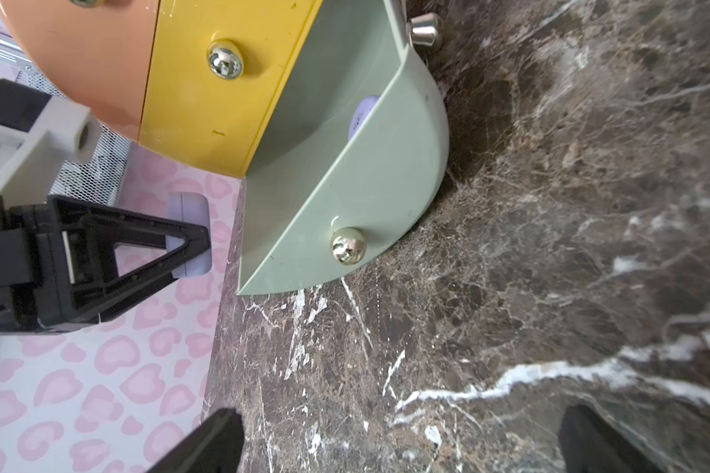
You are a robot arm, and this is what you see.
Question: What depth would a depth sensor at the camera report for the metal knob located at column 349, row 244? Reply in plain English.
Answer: The metal knob located at column 349, row 244 has a depth from the camera of 203 mm.

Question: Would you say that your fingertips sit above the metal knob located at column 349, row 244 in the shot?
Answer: No.

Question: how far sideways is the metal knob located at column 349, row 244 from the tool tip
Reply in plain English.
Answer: The lateral shift required before the jaws line up with the metal knob located at column 349, row 244 is 30 mm left.

